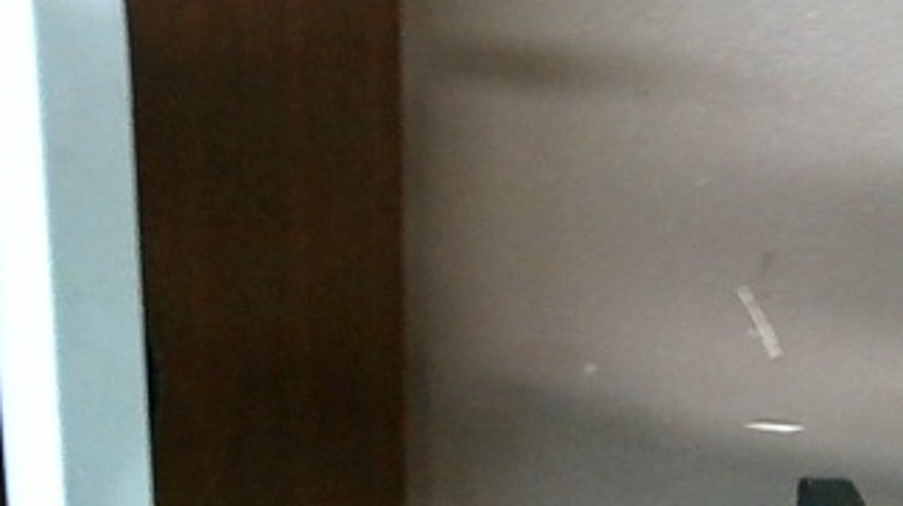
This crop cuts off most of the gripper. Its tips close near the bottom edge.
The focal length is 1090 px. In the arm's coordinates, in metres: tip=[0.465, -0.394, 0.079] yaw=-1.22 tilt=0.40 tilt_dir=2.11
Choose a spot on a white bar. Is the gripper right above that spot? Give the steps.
White bar: pixel (62, 250)
Spot straight below the gripper: (656, 300)
Error right in the picture ≈ -0.016 m
Error up in the picture ≈ 0.056 m
Picture right, in the arm's axes = (cos(yaw), sin(yaw)) = (cos(-1.22), sin(-1.22)) = (0.344, -0.939)
Picture up, in the arm's axes = (-sin(yaw), cos(yaw)) = (0.939, 0.344)
Move = error right · picture right + error up · picture up = -0.016 · (0.344, -0.939) + 0.056 · (0.939, 0.344) = (0.047, 0.034) m
Target = tip + move = (0.465, -0.394) + (0.047, 0.034) = (0.512, -0.360) m
Distance to move = √(0.047² + 0.034²) = 0.058 m
Lined up (within 0.02 m)? 0.058 ≥ 0.02, so no
